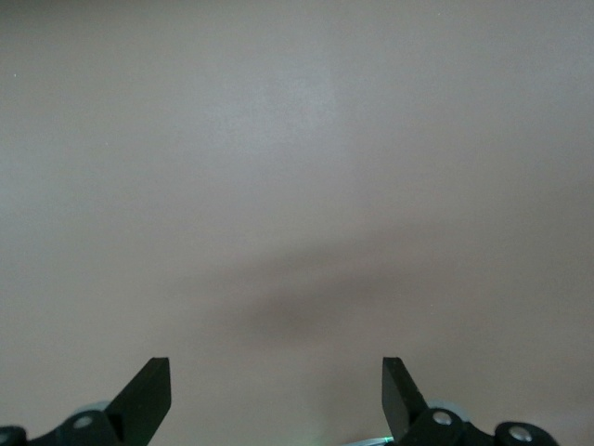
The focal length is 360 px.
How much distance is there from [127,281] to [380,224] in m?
0.45

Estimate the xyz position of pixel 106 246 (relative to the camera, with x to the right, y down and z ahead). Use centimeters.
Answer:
(-33.1, 3.3, 61.1)

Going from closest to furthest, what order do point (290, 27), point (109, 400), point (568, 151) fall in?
point (290, 27) → point (568, 151) → point (109, 400)

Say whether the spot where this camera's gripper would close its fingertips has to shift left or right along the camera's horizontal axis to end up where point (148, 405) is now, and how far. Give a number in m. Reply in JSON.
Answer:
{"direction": "left", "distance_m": 0.045}

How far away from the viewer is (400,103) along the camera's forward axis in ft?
1.91

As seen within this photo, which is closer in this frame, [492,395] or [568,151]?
[568,151]

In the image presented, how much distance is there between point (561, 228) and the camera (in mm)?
617

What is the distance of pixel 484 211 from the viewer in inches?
24.06

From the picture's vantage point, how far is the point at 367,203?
0.61m

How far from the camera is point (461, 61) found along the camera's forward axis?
572mm

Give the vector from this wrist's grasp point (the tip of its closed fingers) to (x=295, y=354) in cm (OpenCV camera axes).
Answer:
(0.3, 16.7, 48.2)

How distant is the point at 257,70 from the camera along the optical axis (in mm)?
570

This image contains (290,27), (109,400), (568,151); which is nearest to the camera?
(290,27)

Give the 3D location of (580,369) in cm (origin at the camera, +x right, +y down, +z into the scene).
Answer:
(51.9, 26.3, 66.0)

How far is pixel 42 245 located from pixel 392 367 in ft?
2.18

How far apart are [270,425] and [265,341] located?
6.59 inches

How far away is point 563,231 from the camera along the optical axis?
61.8cm

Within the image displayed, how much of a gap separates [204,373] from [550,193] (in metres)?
0.68

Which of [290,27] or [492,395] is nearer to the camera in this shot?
[290,27]

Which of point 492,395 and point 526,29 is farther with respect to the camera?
point 492,395

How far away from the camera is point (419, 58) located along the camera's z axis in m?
0.57

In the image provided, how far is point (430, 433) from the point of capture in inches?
3.89

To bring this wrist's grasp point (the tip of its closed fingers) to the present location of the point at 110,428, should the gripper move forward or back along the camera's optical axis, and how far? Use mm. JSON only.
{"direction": "back", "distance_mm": 60}

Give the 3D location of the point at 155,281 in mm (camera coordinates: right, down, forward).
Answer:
(-250, 94, 622)

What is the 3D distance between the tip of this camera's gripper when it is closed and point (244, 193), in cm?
46.0

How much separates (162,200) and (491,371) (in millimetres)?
662

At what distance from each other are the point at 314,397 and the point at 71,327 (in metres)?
0.45
